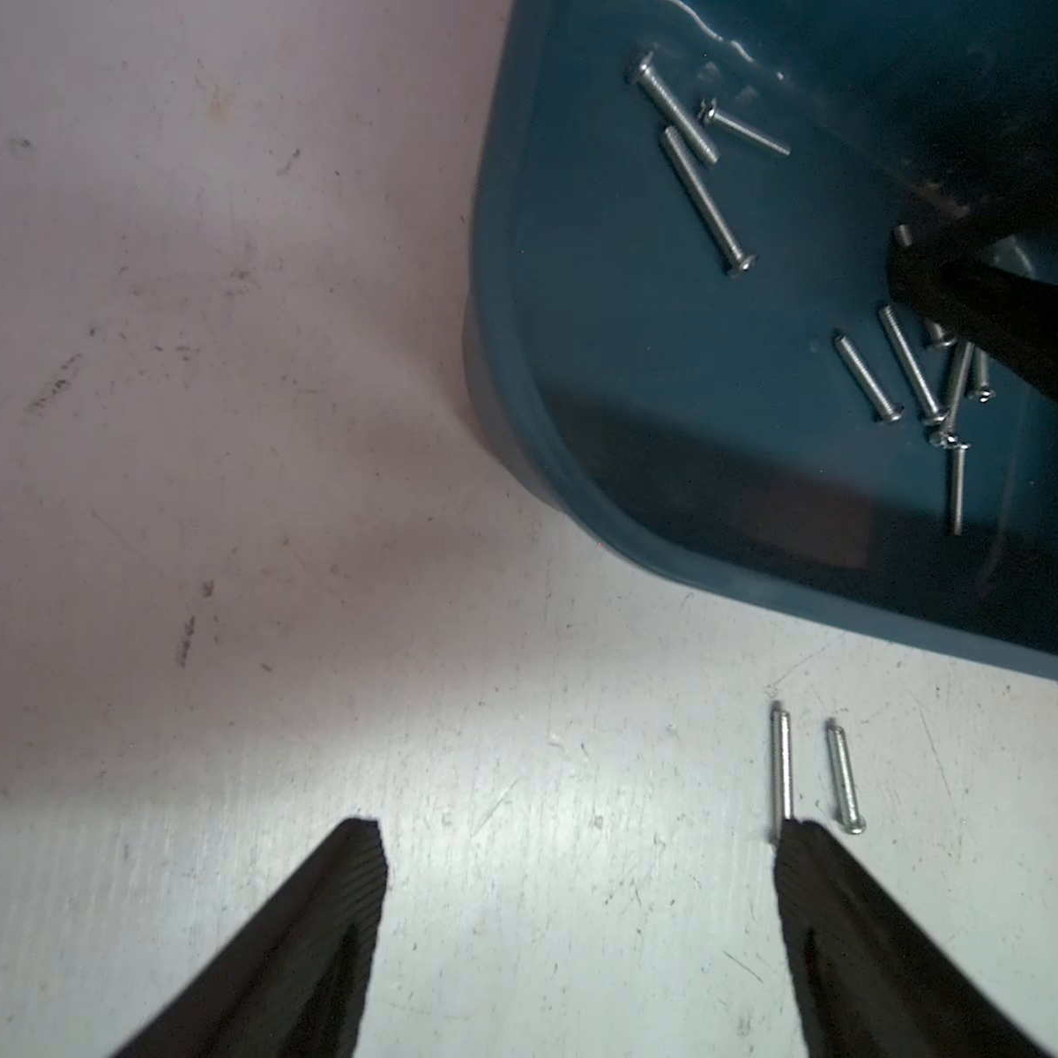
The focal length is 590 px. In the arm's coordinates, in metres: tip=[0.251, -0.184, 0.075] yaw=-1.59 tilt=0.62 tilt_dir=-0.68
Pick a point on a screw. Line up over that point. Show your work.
Screw: pixel (741, 258)
Spot straight below the gripper: (474, 731)
Offset right in the picture ≈ 0.077 m
Offset up in the picture ≈ 0.123 m
Picture right, in the arm's axes = (cos(yaw), sin(yaw)) = (cos(-1.59), sin(-1.59)) = (-0.019, -1.000)
Picture up, in the arm's axes = (-sin(yaw), cos(yaw)) = (1.000, -0.019)
Move = offset right * picture right + offset up * picture up = 0.077 * (-0.019, -1.000) + 0.123 * (1.000, -0.019) = (0.122, -0.079) m
Target = tip + move = (0.251, -0.184) + (0.122, -0.079) = (0.373, -0.263) m
Distance to move = sqrt(0.122^2 + (-0.079)^2) = 0.145 m
Already lined up (within 0.02 m)? 0.145 >= 0.02, so no
